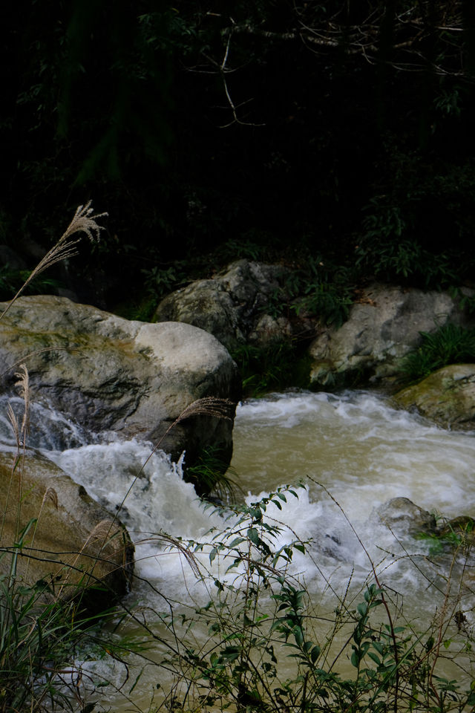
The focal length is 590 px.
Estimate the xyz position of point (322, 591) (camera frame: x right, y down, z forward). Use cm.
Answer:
(44, 122, 304)

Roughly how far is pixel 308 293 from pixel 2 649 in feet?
20.8

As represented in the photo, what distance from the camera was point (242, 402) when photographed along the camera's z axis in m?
6.44

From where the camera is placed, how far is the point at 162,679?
7.63 ft

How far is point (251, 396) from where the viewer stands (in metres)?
6.60

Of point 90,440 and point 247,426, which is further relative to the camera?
point 247,426

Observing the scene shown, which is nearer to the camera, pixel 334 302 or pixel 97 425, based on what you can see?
pixel 97 425

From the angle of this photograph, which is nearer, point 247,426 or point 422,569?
point 422,569

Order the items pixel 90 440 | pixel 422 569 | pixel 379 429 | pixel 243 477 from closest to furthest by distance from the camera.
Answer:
pixel 422 569 → pixel 90 440 → pixel 243 477 → pixel 379 429

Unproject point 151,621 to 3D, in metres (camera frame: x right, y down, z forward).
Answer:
(-0.40, 1.24, 2.74)

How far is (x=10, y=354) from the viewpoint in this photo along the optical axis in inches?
159

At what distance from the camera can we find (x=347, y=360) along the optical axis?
6.96 metres

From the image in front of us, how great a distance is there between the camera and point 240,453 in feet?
16.9

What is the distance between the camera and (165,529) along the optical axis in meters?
3.56

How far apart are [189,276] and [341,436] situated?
328 cm

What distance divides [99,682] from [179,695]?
1.07 feet

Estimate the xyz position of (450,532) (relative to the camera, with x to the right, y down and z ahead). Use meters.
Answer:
(1.32, 1.09, 3.63)

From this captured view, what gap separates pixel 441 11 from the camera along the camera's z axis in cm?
148

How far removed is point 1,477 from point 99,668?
1223mm

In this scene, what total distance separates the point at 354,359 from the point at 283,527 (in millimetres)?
3557

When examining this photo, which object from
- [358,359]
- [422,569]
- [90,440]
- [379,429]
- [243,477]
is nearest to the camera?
[422,569]

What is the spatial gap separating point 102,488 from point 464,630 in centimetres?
225

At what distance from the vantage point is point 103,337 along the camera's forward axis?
449cm
